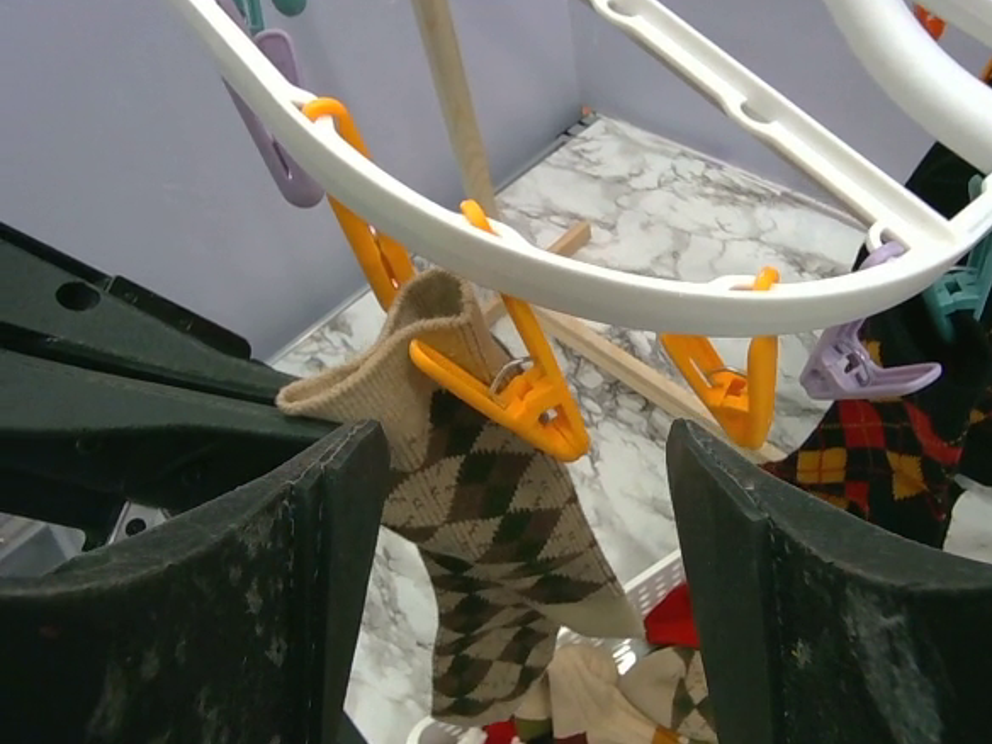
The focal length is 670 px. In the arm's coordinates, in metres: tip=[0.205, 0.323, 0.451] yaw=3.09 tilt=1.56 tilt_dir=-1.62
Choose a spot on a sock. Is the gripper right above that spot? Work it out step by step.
Sock: at (488, 507)
Spot straight below the gripper: (581, 626)
Error right in the picture ≈ -0.020 m
Error up in the picture ≈ 0.011 m
Picture right, in the arm's axes = (cos(yaw), sin(yaw)) = (cos(3.09), sin(3.09)) = (-0.999, 0.052)
Picture up, in the arm's axes = (-sin(yaw), cos(yaw)) = (-0.052, -0.999)
Move = error right × picture right + error up × picture up = -0.020 × (-0.999, 0.052) + 0.011 × (-0.052, -0.999) = (0.019, -0.012) m
New position = tip + move = (0.205, 0.323) + (0.019, -0.012) = (0.224, 0.311) m
Length of the move = √(0.019² + (-0.012)²) = 0.022 m
Lined up (within 0.02 m)? 0.022 ≥ 0.02, so no
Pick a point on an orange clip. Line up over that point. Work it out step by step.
Orange clip: at (738, 400)
Spot straight below the gripper: (581, 626)
Error right in the picture ≈ 0.057 m
Error up in the picture ≈ 0.035 m
Picture right, in the arm's axes = (cos(yaw), sin(yaw)) = (cos(3.09), sin(3.09)) = (-0.999, 0.052)
Picture up, in the arm's axes = (-sin(yaw), cos(yaw)) = (-0.052, -0.999)
Move = error right × picture right + error up × picture up = 0.057 × (-0.999, 0.052) + 0.035 × (-0.052, -0.999) = (-0.059, -0.032) m
New position = tip + move = (0.205, 0.323) + (-0.059, -0.032) = (0.146, 0.291) m
Length of the move = √((-0.059)² + (-0.032)²) = 0.067 m
Already lined up (within 0.02 m)? 0.067 ≥ 0.02, so no
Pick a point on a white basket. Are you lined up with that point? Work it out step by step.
White basket: at (648, 590)
Spot straight below the gripper: (581, 626)
Error right in the picture ≈ 0.030 m
Error up in the picture ≈ 0.095 m
Picture right, in the arm's axes = (cos(yaw), sin(yaw)) = (cos(3.09), sin(3.09)) = (-0.999, 0.052)
Picture up, in the arm's axes = (-sin(yaw), cos(yaw)) = (-0.052, -0.999)
Move = error right × picture right + error up × picture up = 0.030 × (-0.999, 0.052) + 0.095 × (-0.052, -0.999) = (-0.035, -0.093) m
New position = tip + move = (0.205, 0.323) + (-0.035, -0.093) = (0.170, 0.230) m
Length of the move = √((-0.035)² + (-0.093)²) = 0.099 m
Lined up (within 0.02 m)? 0.099 ≥ 0.02, so no
